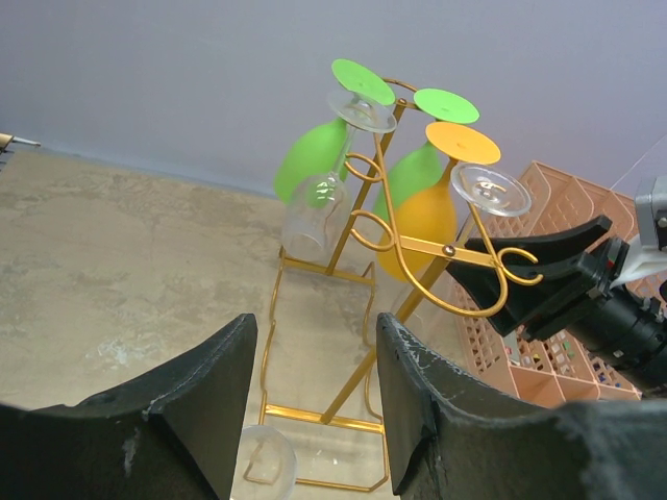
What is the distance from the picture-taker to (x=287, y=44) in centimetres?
61.7

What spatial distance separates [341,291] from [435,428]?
61.5cm

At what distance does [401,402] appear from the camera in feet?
0.305

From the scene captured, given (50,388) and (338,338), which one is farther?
(338,338)

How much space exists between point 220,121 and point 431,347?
0.522 m

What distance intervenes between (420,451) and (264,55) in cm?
66.2

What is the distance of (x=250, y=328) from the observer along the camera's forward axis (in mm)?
132

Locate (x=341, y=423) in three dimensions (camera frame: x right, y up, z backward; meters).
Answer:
(0.003, -0.197, -0.468)

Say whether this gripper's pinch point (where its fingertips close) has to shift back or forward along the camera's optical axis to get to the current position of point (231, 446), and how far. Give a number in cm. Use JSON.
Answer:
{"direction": "back", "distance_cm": 3.8}

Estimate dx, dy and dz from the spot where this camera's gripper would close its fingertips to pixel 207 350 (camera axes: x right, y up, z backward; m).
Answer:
(-0.025, 0.000, 0.044)

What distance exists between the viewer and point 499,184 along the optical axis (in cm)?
34.5

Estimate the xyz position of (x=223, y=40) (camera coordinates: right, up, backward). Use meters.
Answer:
(-0.172, 0.319, -0.601)

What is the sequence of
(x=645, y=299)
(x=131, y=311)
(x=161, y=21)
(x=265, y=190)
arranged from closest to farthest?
(x=645, y=299) < (x=131, y=311) < (x=161, y=21) < (x=265, y=190)

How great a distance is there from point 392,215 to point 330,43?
0.454m

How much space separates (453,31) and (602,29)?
25.5 cm

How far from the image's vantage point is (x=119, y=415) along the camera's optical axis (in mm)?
60

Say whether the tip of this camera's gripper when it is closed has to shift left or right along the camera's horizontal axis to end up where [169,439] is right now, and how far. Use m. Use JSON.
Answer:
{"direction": "left", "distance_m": 0.021}

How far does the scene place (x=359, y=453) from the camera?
501mm

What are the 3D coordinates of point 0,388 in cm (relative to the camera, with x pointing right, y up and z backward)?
(-35.0, -13.9, -41.5)

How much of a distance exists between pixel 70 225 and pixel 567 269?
62.5 centimetres

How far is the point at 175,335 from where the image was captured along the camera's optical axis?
521 mm

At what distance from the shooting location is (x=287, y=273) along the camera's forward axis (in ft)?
2.169

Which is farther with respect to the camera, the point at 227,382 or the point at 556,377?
the point at 556,377

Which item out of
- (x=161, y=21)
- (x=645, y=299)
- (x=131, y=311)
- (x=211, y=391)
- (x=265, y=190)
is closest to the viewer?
(x=211, y=391)

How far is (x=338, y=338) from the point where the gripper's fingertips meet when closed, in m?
0.474

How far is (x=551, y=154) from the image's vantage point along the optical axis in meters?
0.833
